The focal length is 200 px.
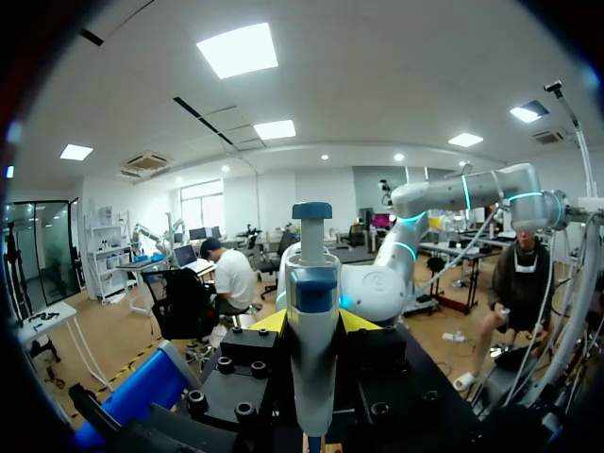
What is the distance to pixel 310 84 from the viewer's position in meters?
1.734

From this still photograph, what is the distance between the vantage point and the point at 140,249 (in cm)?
233.2

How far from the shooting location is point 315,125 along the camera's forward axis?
283.5cm

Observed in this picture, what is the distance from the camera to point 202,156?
11.193 feet

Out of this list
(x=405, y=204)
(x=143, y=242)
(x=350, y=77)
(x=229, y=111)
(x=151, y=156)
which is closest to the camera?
(x=405, y=204)

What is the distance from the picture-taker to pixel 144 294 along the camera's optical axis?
85.20 inches

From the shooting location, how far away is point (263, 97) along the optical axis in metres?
1.902

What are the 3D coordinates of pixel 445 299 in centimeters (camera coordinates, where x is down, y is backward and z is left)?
(79.7, -201.9, -168.6)

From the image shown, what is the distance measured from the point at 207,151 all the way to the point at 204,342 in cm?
328.3

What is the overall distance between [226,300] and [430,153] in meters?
4.972

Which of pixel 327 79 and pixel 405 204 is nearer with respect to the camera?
pixel 405 204

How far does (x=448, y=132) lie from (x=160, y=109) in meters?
4.484

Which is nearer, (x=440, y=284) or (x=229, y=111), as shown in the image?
(x=229, y=111)

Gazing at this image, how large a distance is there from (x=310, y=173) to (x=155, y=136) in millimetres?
3926

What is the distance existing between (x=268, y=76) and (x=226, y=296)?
219.0 cm

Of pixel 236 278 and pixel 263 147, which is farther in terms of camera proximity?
pixel 263 147

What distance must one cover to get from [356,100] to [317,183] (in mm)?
3152

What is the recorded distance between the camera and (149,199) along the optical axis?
161.34 inches

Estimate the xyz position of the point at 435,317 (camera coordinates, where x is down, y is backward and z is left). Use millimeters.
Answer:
(926, -1829, -1409)

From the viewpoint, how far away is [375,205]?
5.353 meters

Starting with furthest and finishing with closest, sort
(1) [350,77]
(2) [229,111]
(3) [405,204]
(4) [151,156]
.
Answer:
(4) [151,156]
(2) [229,111]
(1) [350,77]
(3) [405,204]

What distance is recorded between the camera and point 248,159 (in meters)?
3.914

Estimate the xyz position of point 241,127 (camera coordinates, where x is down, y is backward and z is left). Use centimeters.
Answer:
(-164.3, -258.7, 106.7)
